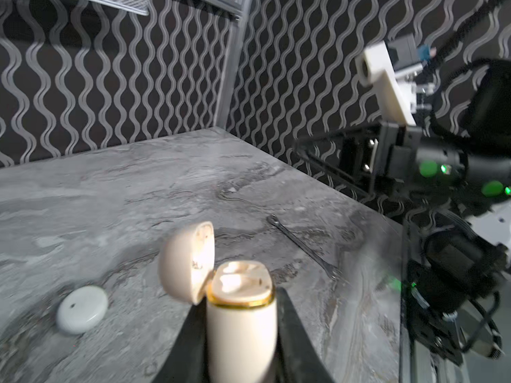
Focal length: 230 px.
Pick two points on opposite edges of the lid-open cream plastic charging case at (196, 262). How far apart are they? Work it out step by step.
Real size ≈ 3.6 cm
Opposite edges: (159, 260), (265, 267)
Apparent size = √((265 - 159)² + (267 - 260)²) = 106 px
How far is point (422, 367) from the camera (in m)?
0.327
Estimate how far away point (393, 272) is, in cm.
47.8
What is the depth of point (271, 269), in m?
0.405
